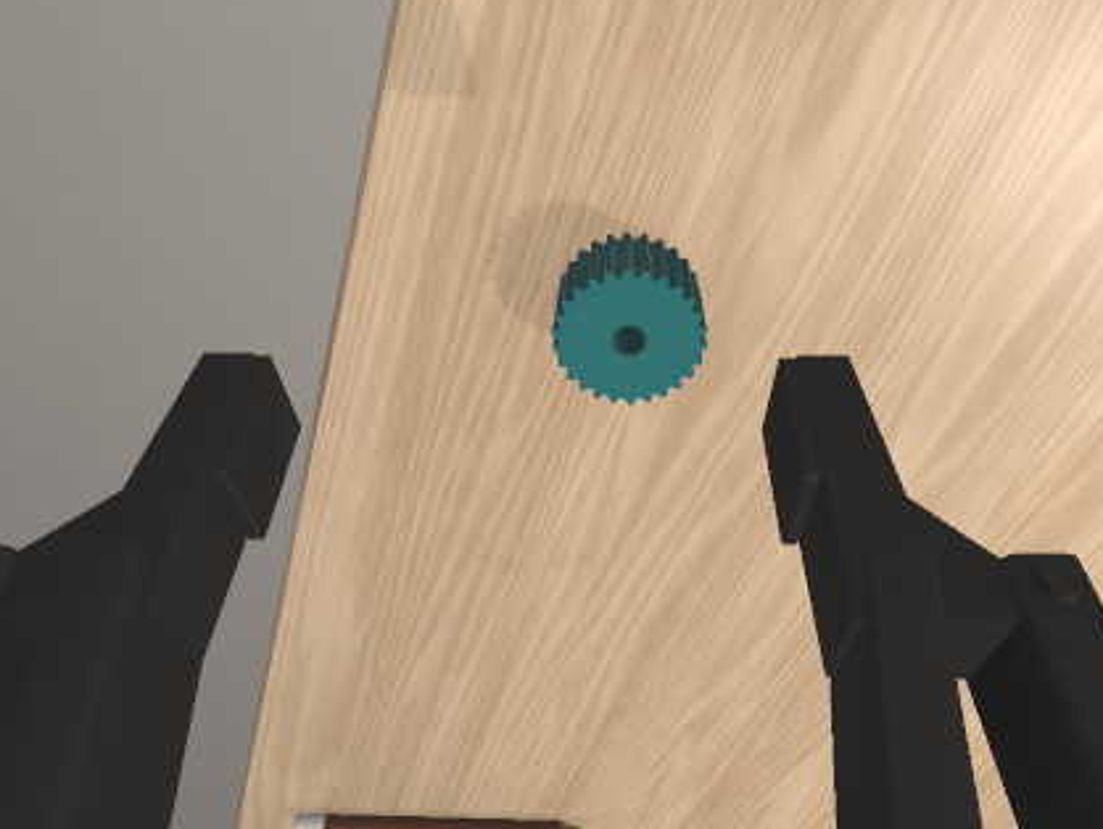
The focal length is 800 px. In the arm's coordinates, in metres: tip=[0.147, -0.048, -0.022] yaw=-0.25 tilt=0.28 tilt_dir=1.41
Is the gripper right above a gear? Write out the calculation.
Gear: at (621, 299)
Spot straight below the gripper: (564, 199)
Gap right in the picture ≈ 0.012 m
Gap up in the picture ≈ -0.014 m
Picture right, in the arm's axes = (cos(yaw), sin(yaw)) = (cos(-0.25), sin(-0.25)) = (0.969, -0.247)
Picture up, in the arm's axes = (-sin(yaw), cos(yaw)) = (0.247, 0.969)
Move = gap right × picture right + gap up × picture up = 0.012 × (0.969, -0.247) + (-0.014) × (0.247, 0.969) = (0.008, -0.017) m
Target = tip + move = (0.147, -0.048) + (0.008, -0.017) = (0.155, -0.065) m
Length of the move = √(0.008² + (-0.017)²) = 0.019 m
Lined up (within 0.02 m)? 0.019 < 0.02, so yes
